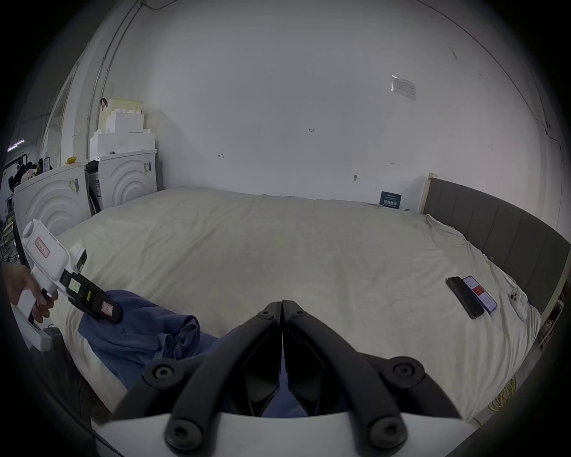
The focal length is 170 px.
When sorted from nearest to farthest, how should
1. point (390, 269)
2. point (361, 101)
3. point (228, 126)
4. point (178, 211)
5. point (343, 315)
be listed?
point (343, 315)
point (390, 269)
point (178, 211)
point (361, 101)
point (228, 126)

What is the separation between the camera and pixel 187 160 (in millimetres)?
1159

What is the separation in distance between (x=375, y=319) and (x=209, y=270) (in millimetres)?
359

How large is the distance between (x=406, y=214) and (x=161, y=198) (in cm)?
150.8

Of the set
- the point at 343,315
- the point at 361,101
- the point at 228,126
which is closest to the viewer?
the point at 343,315

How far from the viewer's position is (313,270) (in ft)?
1.265

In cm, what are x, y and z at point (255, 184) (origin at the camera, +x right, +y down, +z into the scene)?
(-22.1, -31.7, 118.3)

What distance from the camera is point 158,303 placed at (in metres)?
0.240

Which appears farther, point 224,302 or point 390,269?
point 390,269

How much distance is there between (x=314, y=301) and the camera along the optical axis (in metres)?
0.299

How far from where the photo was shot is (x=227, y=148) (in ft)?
3.609

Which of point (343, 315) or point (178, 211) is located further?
point (178, 211)

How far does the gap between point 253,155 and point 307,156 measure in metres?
0.376

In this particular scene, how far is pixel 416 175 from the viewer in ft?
3.288

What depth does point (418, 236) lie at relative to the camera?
595 mm

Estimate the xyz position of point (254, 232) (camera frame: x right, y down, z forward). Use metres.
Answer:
(-0.101, 0.013, 0.538)

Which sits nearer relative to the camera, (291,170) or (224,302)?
(224,302)

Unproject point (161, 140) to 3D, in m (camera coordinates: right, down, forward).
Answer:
(-1.097, -0.780, 1.104)

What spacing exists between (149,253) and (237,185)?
36.14 inches

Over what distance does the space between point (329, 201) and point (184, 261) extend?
2.947 feet

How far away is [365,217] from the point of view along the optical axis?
0.771 metres

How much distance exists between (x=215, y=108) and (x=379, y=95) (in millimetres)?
1200

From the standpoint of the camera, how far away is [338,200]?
1102 mm
